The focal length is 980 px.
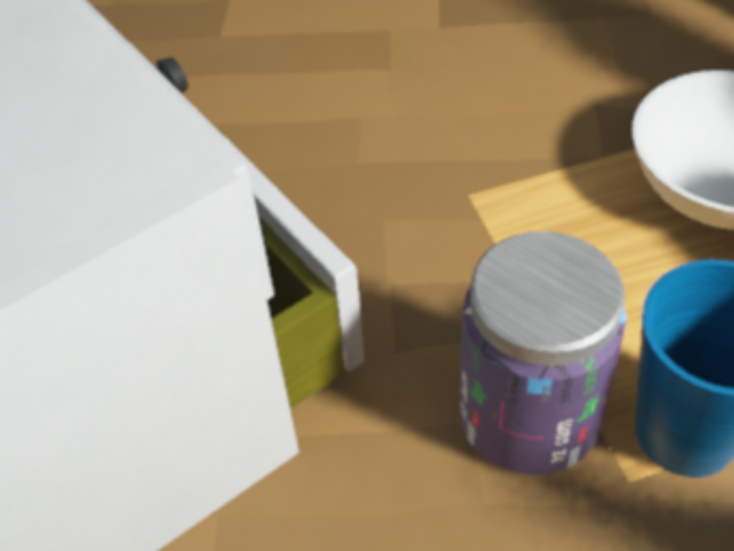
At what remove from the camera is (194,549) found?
499 millimetres

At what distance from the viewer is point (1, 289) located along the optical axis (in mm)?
338

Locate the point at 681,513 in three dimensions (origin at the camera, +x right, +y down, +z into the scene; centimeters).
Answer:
(15.8, 12.0, 49.7)

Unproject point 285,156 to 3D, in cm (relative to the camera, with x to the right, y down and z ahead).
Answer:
(-5.7, -8.3, 67.4)

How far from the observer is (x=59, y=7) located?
0.44m

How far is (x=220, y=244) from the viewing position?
1.257ft

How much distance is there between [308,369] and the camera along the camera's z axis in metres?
0.52

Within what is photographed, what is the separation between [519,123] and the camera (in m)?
0.68

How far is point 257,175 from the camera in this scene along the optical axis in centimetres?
52.6

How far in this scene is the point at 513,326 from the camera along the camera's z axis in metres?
0.43

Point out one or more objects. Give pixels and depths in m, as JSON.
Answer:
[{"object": "jar", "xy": [539, 349], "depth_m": 0.427}]
